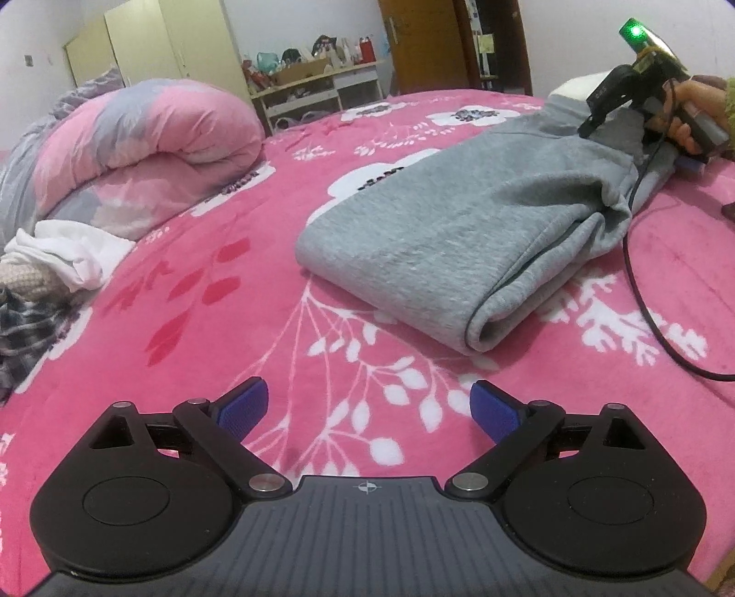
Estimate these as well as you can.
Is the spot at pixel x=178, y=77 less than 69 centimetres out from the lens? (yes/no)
No.
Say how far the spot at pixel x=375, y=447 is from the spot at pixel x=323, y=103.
About 212.3 centimetres.
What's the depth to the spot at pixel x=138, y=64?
The spot at pixel x=138, y=64 sits about 128.4 centimetres away.
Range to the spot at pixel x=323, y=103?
Around 183.5 centimetres.
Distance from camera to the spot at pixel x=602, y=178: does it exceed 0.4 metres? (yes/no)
No.
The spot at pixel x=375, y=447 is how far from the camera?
16.6 centimetres.
